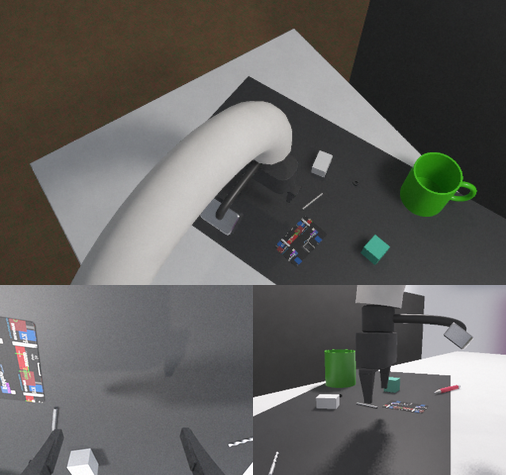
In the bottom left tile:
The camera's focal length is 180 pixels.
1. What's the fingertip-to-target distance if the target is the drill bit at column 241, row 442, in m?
0.187m.
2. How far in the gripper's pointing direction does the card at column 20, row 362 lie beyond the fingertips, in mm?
49mm.
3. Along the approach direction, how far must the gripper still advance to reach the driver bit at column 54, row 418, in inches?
1.8in.
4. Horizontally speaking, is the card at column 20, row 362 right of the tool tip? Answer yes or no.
No.
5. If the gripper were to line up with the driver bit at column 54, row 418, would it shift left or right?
Left.
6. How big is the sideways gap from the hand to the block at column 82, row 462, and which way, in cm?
5.1cm to the left.
